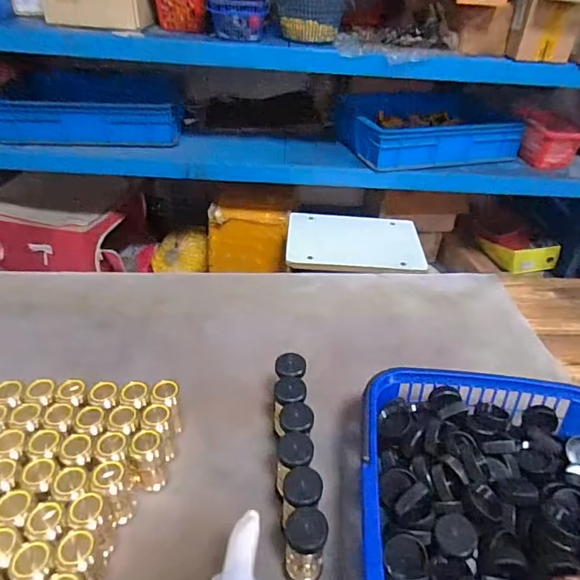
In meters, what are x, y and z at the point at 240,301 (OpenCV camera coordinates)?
(-0.072, 0.016, 0.686)

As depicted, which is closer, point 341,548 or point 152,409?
point 341,548

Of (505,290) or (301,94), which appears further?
(301,94)

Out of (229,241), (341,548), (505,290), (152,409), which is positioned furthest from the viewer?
(229,241)

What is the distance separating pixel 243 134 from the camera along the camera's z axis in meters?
1.583

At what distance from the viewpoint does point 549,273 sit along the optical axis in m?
1.640

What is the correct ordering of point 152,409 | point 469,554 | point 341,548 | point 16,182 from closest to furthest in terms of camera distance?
1. point 469,554
2. point 341,548
3. point 152,409
4. point 16,182

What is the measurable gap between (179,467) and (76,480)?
105mm

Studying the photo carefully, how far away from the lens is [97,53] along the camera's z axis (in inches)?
45.75

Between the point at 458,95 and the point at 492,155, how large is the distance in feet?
0.900

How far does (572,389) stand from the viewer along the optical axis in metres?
0.481

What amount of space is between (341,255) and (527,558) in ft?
2.568

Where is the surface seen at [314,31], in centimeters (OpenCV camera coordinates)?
(6.0, -62.6, 110.4)

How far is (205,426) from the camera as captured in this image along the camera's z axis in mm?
526

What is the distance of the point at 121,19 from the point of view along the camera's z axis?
1099 millimetres

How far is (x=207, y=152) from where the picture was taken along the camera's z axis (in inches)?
62.30

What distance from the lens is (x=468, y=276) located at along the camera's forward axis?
831mm

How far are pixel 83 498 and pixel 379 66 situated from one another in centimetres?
105.0

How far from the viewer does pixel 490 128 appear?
1.261 m

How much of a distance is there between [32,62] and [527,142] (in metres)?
1.463

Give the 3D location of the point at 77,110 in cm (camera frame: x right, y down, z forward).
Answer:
(-61.2, -51.8, 134.1)

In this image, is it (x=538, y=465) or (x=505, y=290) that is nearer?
(x=538, y=465)

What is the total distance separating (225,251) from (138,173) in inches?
16.66
